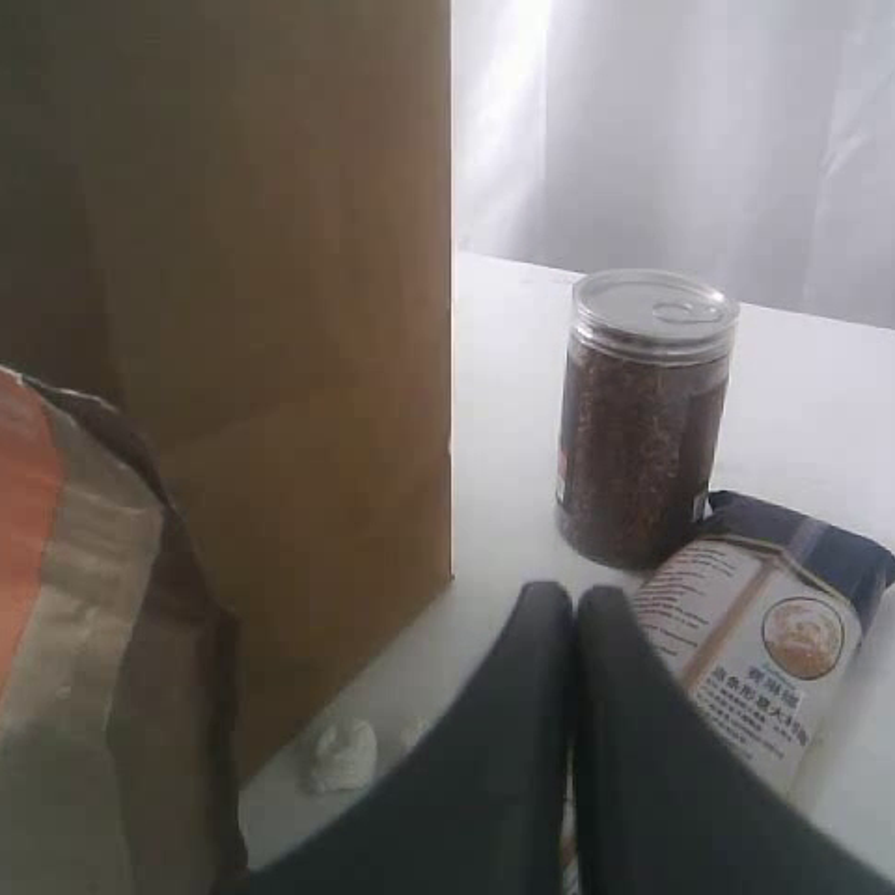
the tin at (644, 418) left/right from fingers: right 3.3 centimeters
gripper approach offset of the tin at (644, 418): 26.6 centimeters
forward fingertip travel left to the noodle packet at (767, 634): 19.7 centimeters
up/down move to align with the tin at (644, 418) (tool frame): down 7.0 centimeters
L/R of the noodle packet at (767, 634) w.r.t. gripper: right
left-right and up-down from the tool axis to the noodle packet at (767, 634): right 7.6 centimeters and down 13.3 centimeters
